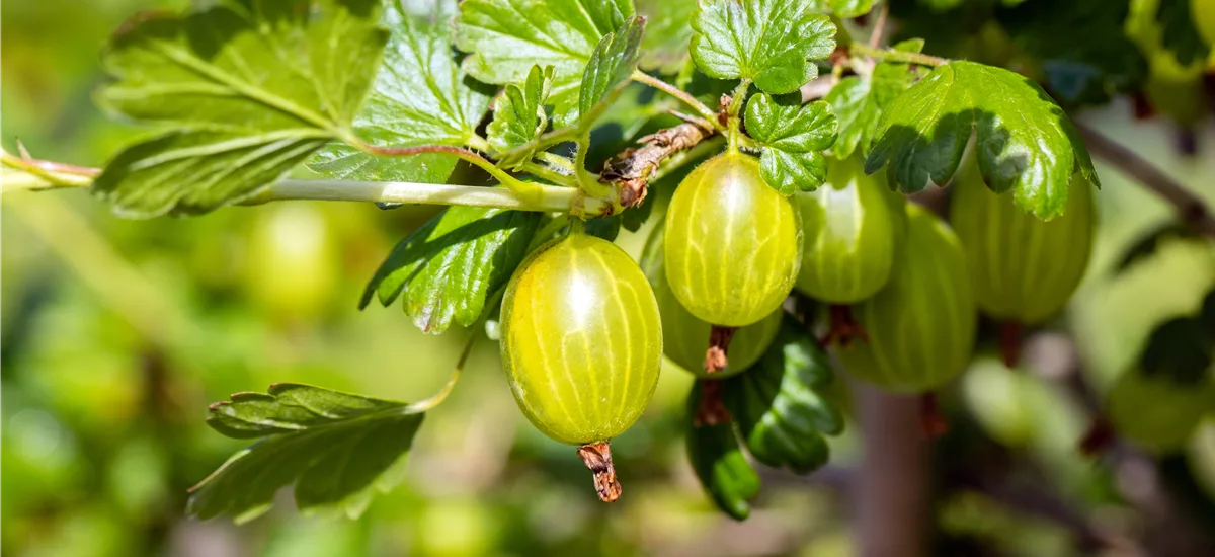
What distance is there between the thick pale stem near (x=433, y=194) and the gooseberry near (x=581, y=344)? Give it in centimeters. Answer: 2.2 cm
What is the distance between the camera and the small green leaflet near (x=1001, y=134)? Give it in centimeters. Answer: 16.9 cm
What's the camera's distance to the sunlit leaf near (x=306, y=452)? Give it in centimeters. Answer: 19.8 cm
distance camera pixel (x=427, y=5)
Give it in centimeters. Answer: 19.6 cm
